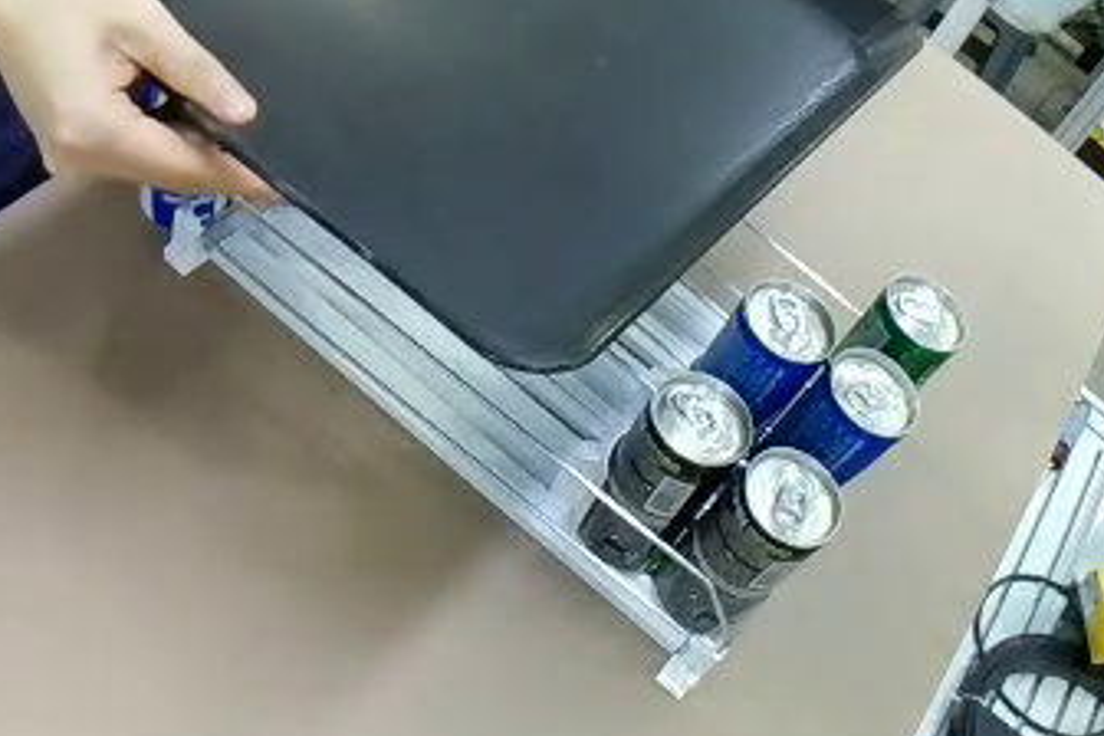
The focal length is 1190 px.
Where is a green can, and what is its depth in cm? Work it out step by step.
Position in the image: (915, 323)
Edges: (875, 305), (941, 359)
Size in the image = sqrt((941 - 875)**2 + (359 - 305)**2) = 85 px
Real size ~ 4.5 cm
Depth = focal length * real size / size in the image = 1190 * 4.5 / 85 = 63.0 cm
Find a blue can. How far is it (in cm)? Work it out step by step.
Position in the image: (855, 412)
Edges: (810, 385), (886, 452)
Size in the image = sqrt((886 - 810)**2 + (452 - 385)**2) = 101 px
Real size ~ 5.0 cm
Depth = focal length * real size / size in the image = 1190 * 5.0 / 101 = 58.9 cm
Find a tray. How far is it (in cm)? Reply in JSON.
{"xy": [533, 34], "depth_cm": 58.3}
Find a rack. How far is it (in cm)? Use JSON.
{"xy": [527, 435], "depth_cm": 65.9}
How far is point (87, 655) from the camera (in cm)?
52.1
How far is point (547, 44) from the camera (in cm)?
58.3
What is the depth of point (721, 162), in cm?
59.1
